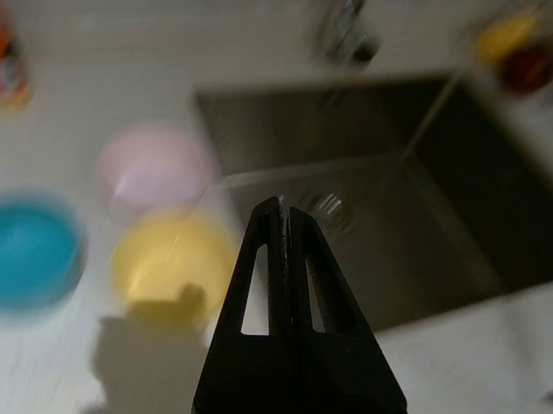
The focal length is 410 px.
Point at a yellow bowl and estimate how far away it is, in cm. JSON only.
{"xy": [173, 257], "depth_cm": 44.1}
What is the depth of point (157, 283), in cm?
42.6
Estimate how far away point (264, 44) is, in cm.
69.2
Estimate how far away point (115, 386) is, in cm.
37.0
